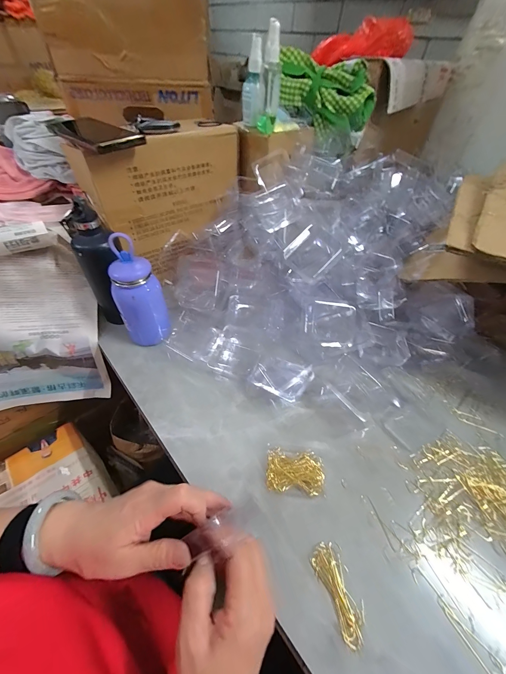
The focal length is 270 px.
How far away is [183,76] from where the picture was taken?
57.8 cm

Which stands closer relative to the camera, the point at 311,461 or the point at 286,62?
the point at 311,461

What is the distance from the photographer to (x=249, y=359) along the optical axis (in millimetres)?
458

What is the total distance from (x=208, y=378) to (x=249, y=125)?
1.607 ft

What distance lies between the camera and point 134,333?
462mm

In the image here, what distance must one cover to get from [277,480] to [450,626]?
211mm

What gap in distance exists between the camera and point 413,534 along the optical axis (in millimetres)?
315

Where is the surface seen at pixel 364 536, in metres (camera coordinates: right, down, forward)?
(0.130, 0.233, 0.312)

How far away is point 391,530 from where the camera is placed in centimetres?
31.7

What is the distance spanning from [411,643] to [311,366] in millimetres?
320

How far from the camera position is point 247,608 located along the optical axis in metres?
0.19

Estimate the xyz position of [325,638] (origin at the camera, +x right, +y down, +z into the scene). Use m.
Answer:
(0.070, 0.289, 0.255)

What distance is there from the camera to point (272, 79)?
462mm

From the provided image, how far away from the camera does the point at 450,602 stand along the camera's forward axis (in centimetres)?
27.7

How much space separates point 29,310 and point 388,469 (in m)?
0.62

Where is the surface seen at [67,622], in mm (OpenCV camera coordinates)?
(-136, 210, 196)

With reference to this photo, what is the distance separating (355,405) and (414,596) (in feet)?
0.71

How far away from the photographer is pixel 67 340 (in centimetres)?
48.5

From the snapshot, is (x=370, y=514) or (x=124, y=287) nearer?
(x=370, y=514)

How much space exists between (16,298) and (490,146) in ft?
3.68

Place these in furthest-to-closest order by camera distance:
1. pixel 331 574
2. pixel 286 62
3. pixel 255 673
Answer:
1. pixel 286 62
2. pixel 331 574
3. pixel 255 673

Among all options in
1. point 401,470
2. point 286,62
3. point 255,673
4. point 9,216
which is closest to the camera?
point 255,673

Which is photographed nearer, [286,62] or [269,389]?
[269,389]
